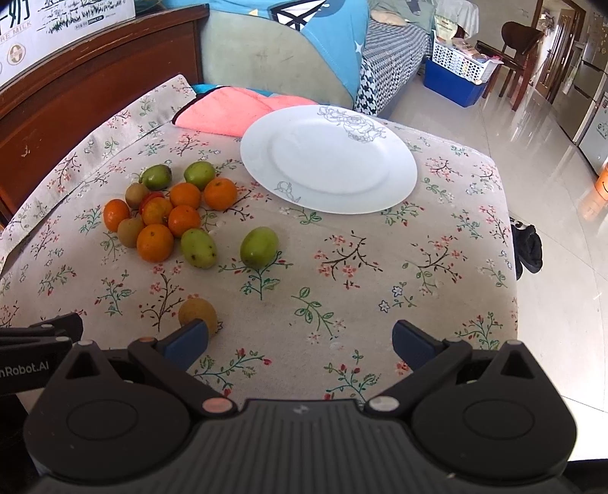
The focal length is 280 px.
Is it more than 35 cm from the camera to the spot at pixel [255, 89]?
yep
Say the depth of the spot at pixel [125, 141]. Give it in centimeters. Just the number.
34.1
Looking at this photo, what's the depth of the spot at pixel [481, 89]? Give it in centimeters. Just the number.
127.7
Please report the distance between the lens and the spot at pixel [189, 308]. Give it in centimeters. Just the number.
18.2
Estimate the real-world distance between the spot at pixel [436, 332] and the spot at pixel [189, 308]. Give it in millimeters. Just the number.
191
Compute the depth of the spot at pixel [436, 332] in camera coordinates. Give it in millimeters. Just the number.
207
